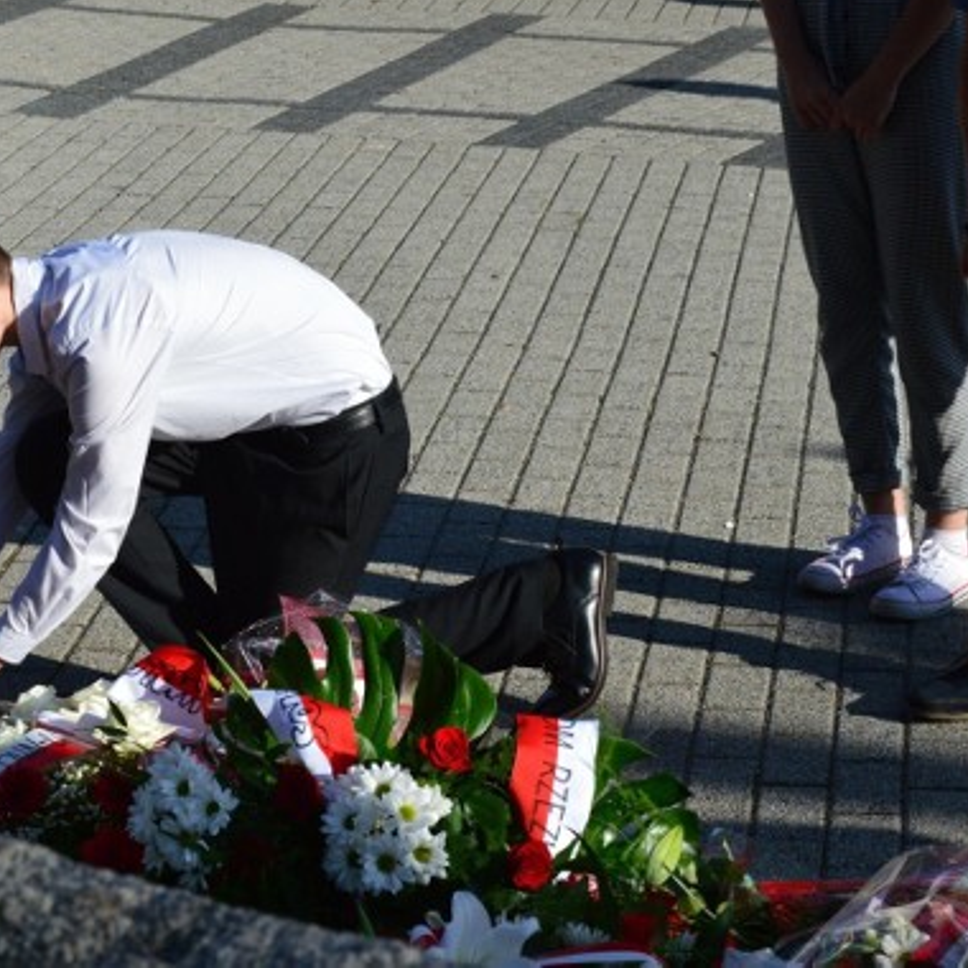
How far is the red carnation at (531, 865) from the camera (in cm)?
333.7
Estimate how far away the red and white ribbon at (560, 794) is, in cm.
345.7
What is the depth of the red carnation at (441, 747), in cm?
348.4
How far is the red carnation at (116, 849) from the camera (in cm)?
337.3
